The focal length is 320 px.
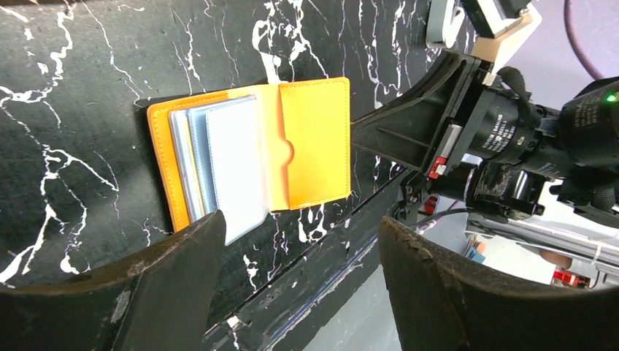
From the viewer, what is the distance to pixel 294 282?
0.329 meters

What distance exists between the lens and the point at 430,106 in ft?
0.866

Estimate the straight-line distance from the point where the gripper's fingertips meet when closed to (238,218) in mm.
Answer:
93

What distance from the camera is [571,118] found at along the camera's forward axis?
22.7 cm

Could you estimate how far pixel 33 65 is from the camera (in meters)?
0.142

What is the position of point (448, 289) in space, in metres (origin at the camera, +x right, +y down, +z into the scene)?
(0.034, 0.026, 0.074)

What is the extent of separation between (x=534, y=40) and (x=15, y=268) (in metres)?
0.762

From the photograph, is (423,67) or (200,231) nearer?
(200,231)

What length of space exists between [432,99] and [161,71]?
0.666 feet

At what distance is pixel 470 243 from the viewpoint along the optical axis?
0.826 meters

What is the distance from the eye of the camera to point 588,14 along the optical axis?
0.511m

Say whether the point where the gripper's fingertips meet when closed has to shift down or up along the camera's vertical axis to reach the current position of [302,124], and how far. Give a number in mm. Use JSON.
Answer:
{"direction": "up", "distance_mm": 60}

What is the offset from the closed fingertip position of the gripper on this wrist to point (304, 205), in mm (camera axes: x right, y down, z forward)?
(2, 5, 122)

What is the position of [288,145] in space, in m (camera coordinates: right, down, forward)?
(-0.012, -0.026, 0.250)

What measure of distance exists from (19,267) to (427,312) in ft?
0.623

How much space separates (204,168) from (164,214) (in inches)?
1.59

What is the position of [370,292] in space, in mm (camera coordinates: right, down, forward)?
(98, 168, 465)

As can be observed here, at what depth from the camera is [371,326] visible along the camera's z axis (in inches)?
19.71

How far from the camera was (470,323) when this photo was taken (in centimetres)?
6.4

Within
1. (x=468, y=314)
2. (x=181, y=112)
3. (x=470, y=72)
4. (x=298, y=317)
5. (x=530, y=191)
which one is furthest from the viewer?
(x=530, y=191)

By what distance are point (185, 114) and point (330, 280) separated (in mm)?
268

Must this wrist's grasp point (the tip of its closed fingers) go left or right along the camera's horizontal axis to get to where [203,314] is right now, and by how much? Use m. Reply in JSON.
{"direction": "left", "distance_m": 0.035}

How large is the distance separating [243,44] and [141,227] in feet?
0.454

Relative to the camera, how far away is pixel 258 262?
28.0 cm

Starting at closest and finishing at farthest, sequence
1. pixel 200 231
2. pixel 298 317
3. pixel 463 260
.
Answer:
pixel 463 260 → pixel 200 231 → pixel 298 317

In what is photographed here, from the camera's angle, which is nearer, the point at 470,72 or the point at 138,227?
the point at 138,227

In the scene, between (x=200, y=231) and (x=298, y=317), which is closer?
(x=200, y=231)
